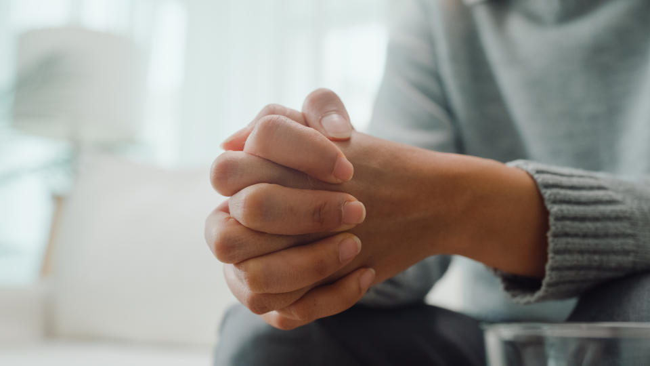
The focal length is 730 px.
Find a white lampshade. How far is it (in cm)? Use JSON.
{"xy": [78, 86], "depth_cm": 203.1}
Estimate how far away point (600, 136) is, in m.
0.91
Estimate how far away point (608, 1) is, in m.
0.92
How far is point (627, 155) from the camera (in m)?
0.88
